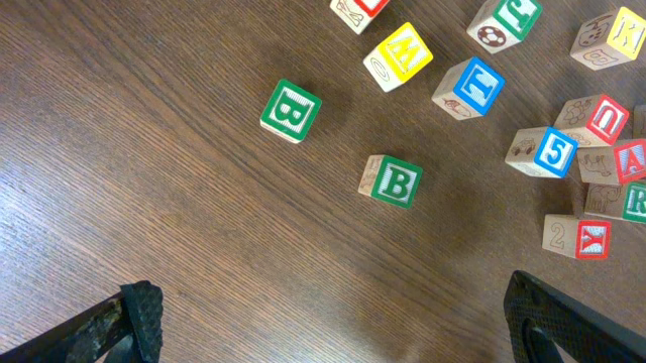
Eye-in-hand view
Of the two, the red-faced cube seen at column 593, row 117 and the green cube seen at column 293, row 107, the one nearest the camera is the green cube.
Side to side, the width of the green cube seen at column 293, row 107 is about 0.029 metres.
